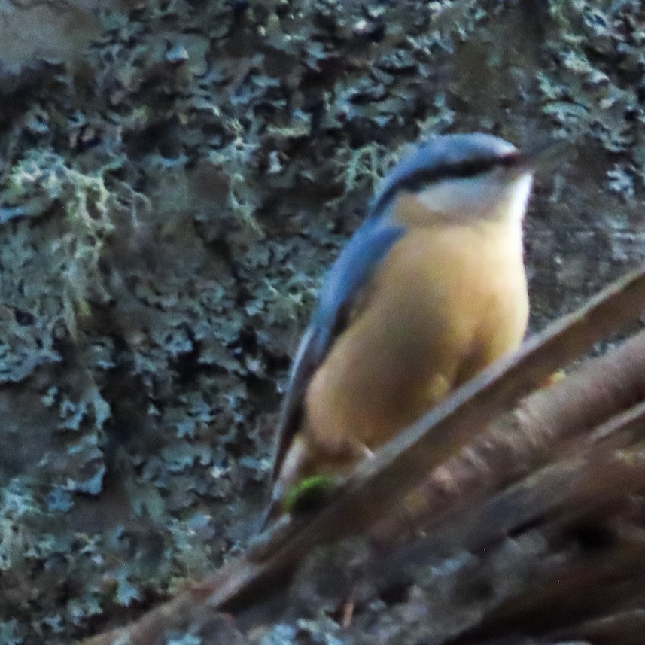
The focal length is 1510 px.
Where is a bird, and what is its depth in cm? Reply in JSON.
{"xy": [409, 306], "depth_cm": 36.4}
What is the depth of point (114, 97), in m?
0.468
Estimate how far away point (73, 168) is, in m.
0.464
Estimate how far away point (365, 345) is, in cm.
36.6
